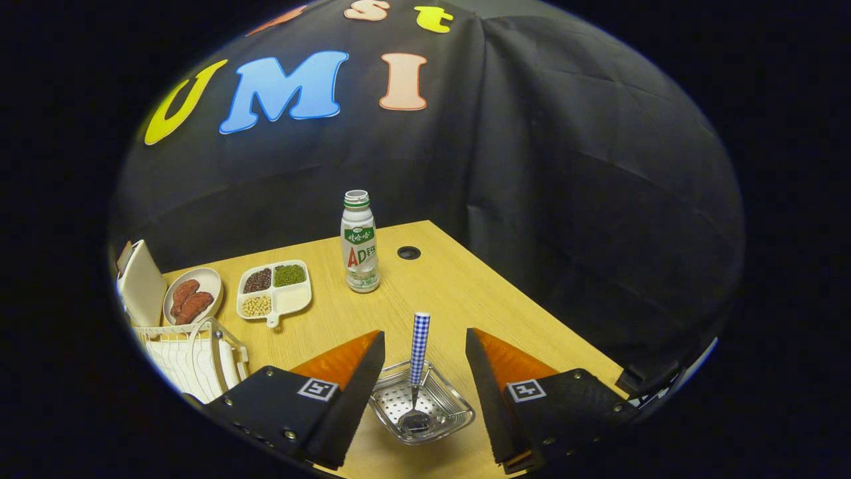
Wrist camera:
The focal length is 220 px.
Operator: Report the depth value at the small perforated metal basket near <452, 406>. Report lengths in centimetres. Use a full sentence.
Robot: The camera is separated from the small perforated metal basket near <452, 406> by 18.5 centimetres.
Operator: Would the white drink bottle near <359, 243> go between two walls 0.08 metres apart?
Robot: yes
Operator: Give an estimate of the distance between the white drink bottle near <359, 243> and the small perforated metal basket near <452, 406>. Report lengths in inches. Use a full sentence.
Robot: Going straight from the white drink bottle near <359, 243> to the small perforated metal basket near <452, 406> covers 11.1 inches.
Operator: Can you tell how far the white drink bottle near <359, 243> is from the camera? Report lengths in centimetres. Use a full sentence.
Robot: Measured from the camera, the white drink bottle near <359, 243> is 31.0 centimetres away.
